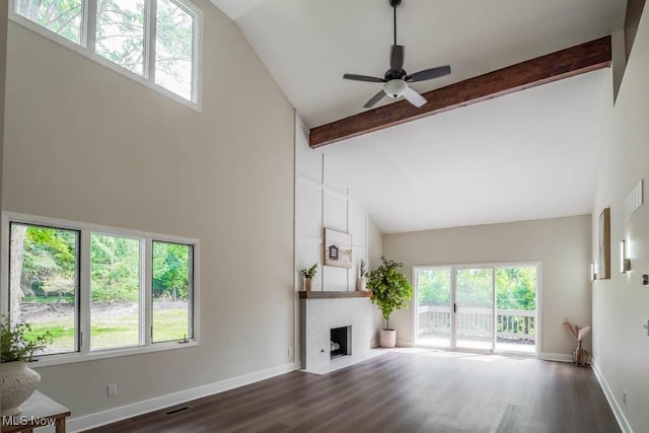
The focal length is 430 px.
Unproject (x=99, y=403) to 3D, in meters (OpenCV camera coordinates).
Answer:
(-2.24, 1.86, 4.29)

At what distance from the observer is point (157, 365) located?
4875 mm

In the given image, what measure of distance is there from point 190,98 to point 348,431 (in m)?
4.34

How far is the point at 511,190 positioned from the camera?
780cm

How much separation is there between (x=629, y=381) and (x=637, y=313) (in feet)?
2.96

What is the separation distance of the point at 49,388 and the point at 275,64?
5.11 metres

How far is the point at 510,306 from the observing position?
8672 millimetres

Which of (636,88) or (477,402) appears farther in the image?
(477,402)

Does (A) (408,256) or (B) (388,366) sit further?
(A) (408,256)

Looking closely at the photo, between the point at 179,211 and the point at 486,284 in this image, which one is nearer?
the point at 179,211

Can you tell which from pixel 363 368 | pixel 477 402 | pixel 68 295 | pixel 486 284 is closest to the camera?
pixel 68 295

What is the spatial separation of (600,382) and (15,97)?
309 inches

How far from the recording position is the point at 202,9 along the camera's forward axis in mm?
5715

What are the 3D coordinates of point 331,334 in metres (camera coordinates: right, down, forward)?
(0.13, 2.34, 8.52)

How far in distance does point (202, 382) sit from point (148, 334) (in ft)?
3.42

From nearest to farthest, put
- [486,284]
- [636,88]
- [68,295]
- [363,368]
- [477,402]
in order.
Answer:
[636,88]
[68,295]
[477,402]
[363,368]
[486,284]

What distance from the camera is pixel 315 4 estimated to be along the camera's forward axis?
215 inches

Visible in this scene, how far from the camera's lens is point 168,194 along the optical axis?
5.11 metres

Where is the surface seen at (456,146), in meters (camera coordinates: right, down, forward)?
(2.13, -1.13, 6.91)

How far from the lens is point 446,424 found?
4.42 metres

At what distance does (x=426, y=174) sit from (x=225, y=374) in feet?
15.7

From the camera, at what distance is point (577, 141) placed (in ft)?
20.8

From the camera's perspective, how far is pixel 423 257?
977cm
